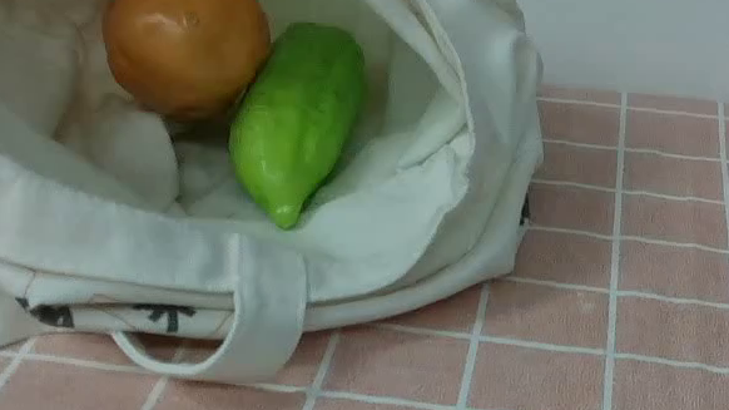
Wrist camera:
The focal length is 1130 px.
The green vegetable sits 397 millimetres from the camera.
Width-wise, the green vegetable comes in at 38 millimetres.
